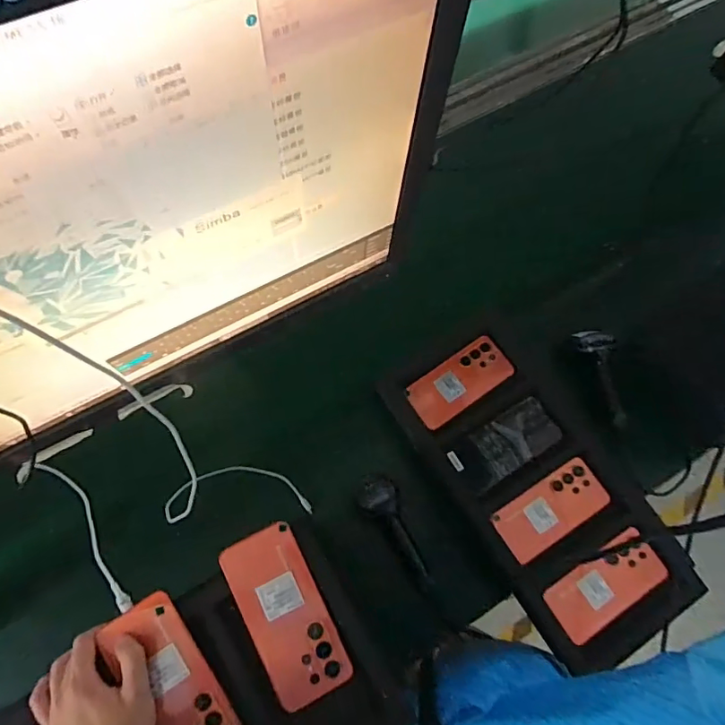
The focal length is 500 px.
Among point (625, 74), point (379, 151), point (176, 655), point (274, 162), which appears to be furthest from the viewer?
point (625, 74)

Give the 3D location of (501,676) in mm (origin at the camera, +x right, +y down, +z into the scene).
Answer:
(157, 354, 567)

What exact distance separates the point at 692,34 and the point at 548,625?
0.74 m

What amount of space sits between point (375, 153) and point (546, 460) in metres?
0.58

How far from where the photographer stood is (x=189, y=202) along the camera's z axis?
251 millimetres

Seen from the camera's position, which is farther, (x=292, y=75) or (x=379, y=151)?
(x=379, y=151)

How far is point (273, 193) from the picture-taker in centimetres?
27.9

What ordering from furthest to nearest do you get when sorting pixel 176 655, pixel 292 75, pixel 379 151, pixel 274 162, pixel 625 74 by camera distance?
1. pixel 625 74
2. pixel 176 655
3. pixel 379 151
4. pixel 274 162
5. pixel 292 75

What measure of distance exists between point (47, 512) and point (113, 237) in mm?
799

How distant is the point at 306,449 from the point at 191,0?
70.7cm

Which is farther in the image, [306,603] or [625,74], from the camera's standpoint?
[625,74]

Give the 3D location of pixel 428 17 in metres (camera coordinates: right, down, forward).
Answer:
(0.030, -0.157, 0.229)

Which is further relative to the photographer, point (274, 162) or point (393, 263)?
point (393, 263)

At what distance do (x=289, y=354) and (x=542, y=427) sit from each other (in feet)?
1.35

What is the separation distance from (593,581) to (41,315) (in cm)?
69.8

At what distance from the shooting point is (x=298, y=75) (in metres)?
0.22

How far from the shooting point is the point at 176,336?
0.36m

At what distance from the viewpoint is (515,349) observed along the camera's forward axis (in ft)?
2.62

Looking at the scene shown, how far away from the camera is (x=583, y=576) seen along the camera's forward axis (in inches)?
26.47

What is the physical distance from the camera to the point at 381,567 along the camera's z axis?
751mm

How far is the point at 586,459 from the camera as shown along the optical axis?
29.06 inches

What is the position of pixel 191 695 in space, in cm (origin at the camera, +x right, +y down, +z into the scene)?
(-16.7, 32.6, 49.0)

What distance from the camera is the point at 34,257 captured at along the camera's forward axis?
0.23 meters
